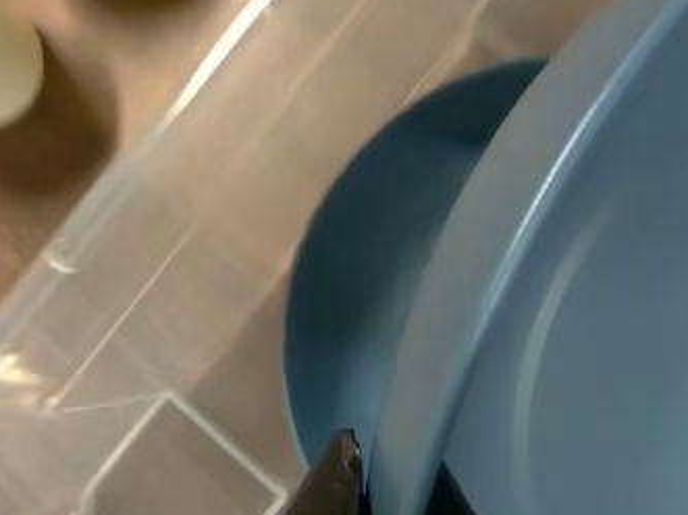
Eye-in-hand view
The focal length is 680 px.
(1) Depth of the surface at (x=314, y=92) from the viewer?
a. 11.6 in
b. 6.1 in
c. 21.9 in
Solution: a
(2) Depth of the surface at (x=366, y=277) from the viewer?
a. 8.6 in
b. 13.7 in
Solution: a
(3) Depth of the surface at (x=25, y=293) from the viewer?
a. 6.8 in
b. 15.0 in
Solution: a
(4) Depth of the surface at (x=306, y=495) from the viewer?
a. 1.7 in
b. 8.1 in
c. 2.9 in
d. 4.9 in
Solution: c
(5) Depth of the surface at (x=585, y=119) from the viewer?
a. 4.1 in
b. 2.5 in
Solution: b
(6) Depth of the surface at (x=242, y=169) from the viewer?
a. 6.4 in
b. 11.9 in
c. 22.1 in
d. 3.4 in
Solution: b
